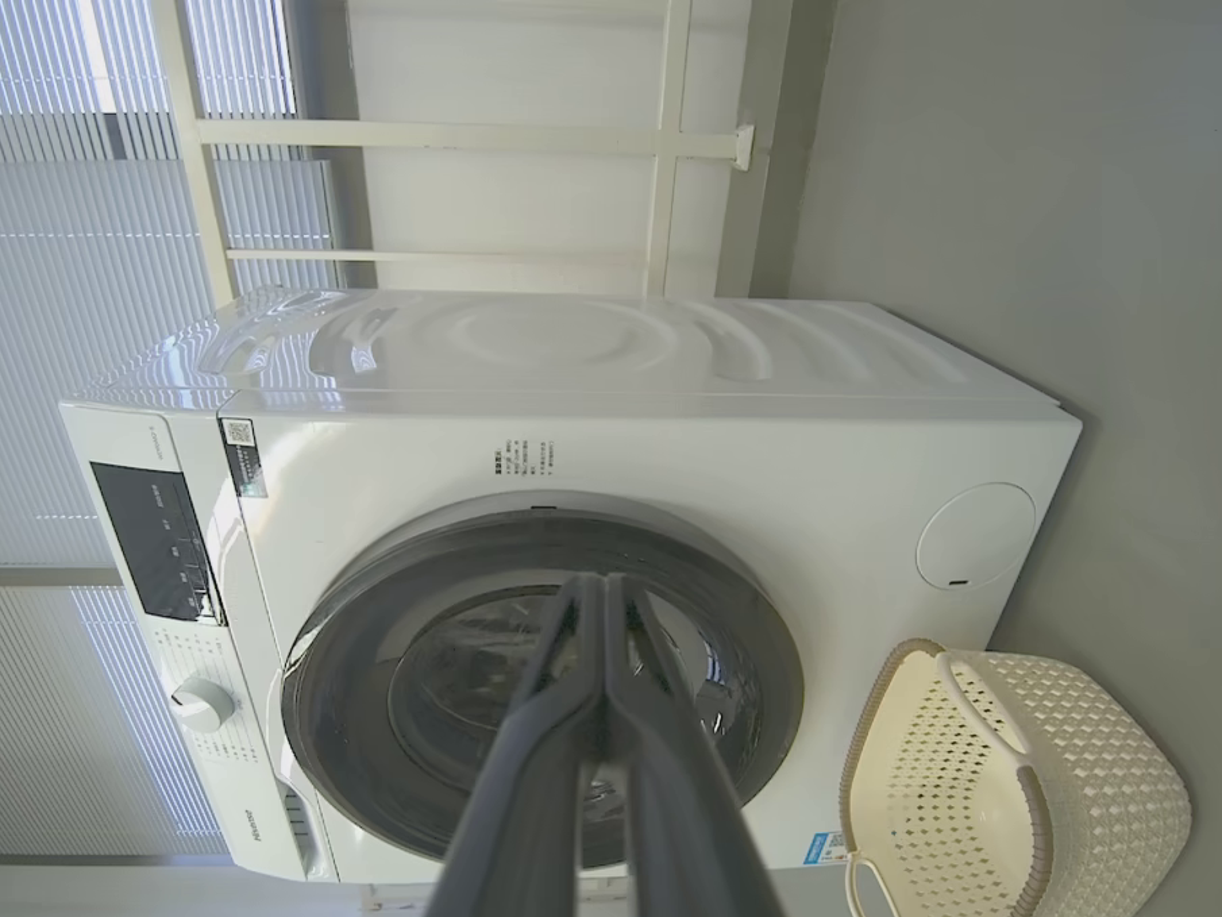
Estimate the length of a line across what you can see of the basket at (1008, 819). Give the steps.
Real size ≈ 28.0 cm
Edge pixels: (842, 795), (1182, 845)
Size in pixels = sqrt((1182 - 842)^2 + (845 - 795)^2) = 344 px
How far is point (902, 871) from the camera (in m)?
0.59
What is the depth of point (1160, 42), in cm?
42.7
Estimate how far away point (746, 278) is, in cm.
102.6
